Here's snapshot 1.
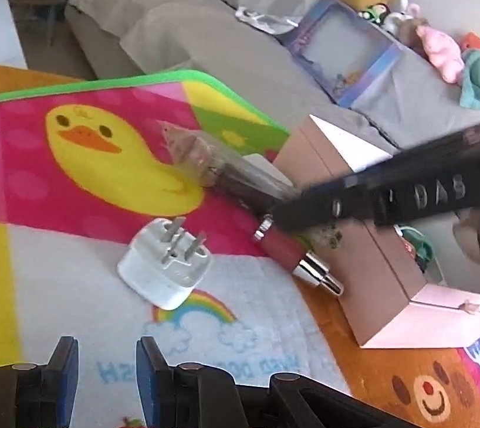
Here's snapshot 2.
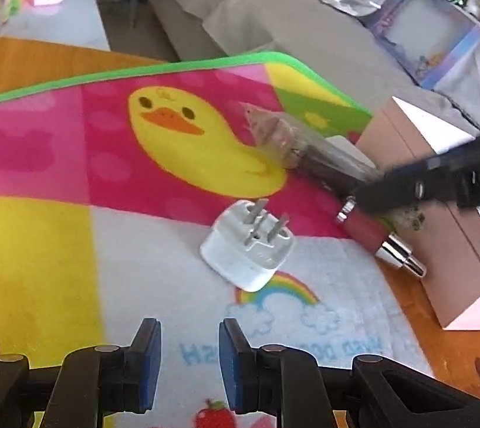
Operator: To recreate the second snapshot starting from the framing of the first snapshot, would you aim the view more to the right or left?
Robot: Left.
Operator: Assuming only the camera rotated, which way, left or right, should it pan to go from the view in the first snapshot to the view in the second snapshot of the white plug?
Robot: Left.
